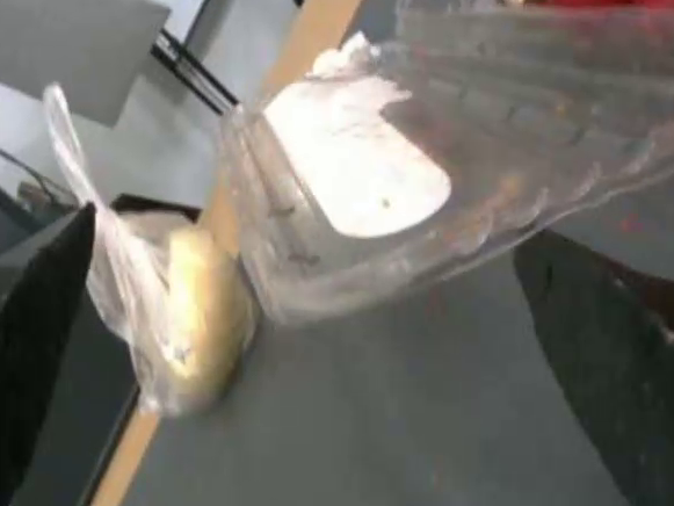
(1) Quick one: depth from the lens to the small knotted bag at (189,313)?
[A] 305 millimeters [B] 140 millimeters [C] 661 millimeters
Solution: [A] 305 millimeters
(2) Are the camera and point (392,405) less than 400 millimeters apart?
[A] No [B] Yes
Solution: [B] Yes
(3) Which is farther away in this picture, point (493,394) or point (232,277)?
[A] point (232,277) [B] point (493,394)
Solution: [A] point (232,277)
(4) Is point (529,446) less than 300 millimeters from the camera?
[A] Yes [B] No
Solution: [A] Yes
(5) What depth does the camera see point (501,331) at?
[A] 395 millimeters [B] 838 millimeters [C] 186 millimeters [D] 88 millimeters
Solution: [C] 186 millimeters
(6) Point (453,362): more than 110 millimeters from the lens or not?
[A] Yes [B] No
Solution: [A] Yes
